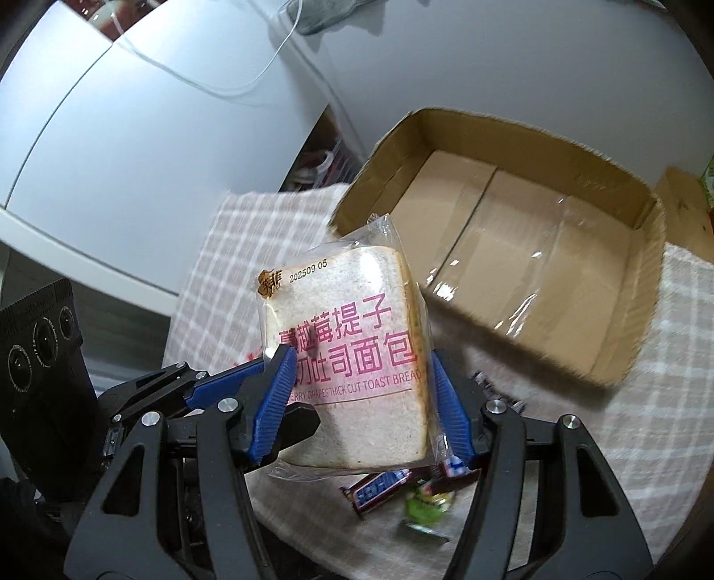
Q1. Not the pixel distance, the real one: how far is the point at 419,514 from the green candy near 424,504? (Unit: mm) Digits only.
A1. 11

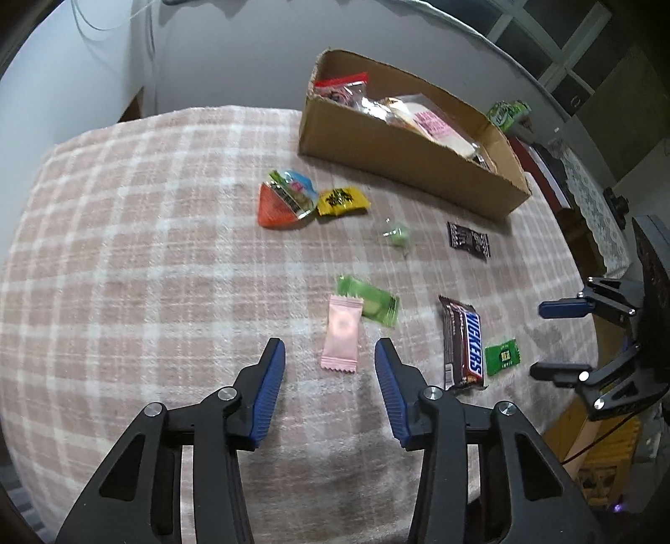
Q2. Not the pixel distance, the real one: how far is the black packet near 468,245 from the yellow packet near 341,201? (Unit: mm) Digits only.
A2. 129

